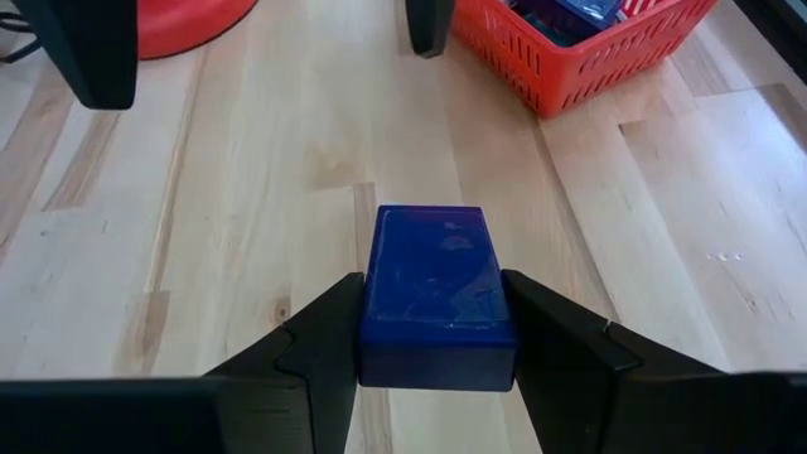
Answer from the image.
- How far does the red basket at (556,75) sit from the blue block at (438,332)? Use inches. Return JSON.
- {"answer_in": 6}
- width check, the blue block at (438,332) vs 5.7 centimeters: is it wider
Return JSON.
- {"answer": false}
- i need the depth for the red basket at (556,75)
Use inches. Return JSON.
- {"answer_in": 8}
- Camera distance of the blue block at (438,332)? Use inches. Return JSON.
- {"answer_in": 3}
